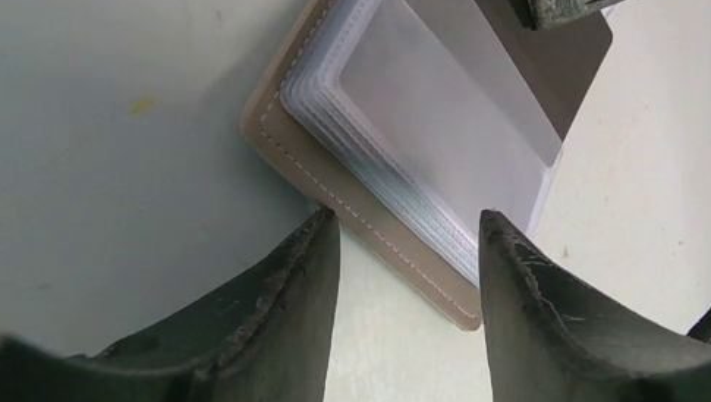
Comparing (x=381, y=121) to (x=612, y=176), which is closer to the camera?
(x=381, y=121)

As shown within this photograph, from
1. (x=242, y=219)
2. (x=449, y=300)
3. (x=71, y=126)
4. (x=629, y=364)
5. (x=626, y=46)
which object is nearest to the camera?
(x=629, y=364)

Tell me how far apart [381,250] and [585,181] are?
11.7 cm

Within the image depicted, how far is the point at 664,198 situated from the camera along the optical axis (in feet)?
0.963

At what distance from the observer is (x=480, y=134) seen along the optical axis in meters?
0.167

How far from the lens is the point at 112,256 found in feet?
0.397

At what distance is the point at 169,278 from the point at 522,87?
4.33 inches

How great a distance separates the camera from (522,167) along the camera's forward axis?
0.183 metres

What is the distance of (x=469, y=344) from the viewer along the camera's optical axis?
0.199m

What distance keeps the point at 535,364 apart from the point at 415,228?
0.277ft

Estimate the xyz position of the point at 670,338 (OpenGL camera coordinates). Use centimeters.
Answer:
(3.8, -1.7, -7.5)

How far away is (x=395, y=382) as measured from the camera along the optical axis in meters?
0.178

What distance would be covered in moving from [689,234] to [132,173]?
29.6cm

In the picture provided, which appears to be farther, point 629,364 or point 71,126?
point 71,126

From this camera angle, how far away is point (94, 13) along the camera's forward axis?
11.3 cm

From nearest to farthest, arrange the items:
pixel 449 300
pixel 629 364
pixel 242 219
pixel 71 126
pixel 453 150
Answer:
pixel 629 364, pixel 71 126, pixel 242 219, pixel 453 150, pixel 449 300

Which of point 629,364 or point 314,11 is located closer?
point 629,364

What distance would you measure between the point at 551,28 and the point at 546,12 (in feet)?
0.060

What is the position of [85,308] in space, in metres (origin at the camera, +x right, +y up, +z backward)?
(-0.048, -0.019, -0.119)

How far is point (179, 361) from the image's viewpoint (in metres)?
0.070

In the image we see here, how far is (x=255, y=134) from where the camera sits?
130mm

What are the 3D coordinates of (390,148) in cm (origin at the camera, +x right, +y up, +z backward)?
(0.8, 1.2, -14.5)

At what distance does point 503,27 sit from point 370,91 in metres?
0.054
